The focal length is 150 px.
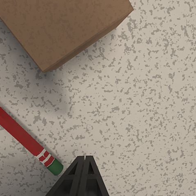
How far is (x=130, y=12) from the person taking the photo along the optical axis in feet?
0.260

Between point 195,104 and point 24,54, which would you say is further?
point 195,104

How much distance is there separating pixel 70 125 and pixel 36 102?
3.4 centimetres

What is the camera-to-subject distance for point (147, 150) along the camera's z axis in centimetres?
14.9

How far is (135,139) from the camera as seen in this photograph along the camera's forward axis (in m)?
0.145

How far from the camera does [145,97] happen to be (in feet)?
0.446

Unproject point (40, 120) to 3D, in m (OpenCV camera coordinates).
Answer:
(-0.048, 0.019, 0.133)

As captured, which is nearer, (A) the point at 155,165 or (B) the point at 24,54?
(B) the point at 24,54

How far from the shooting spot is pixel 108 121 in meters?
0.138

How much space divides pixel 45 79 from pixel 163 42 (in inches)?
3.98

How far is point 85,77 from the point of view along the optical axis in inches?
5.02

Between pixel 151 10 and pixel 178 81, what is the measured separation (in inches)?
2.48

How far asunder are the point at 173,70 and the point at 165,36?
0.030 metres

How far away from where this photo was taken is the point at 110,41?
12.3 centimetres

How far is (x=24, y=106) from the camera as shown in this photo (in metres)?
0.129

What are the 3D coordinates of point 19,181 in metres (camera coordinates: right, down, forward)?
(-0.071, 0.076, 0.144)

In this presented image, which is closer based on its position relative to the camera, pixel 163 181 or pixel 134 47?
pixel 134 47
